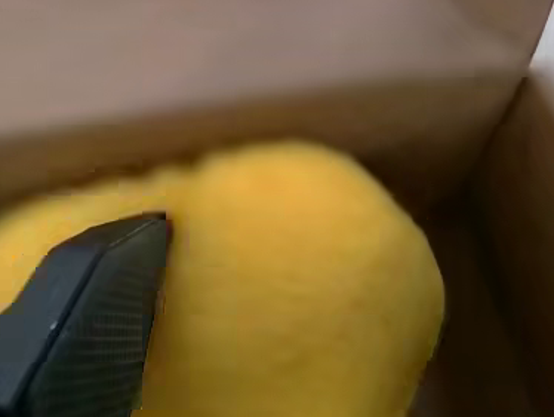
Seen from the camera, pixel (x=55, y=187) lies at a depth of 11.9 centimeters.
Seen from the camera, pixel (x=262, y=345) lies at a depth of 9.1 centimeters.
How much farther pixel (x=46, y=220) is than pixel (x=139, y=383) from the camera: 2.4 centimeters.
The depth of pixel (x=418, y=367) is 10.6 centimeters.
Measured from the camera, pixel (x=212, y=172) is 10.7 centimeters away.
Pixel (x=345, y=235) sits 10.1 centimeters from the camera.
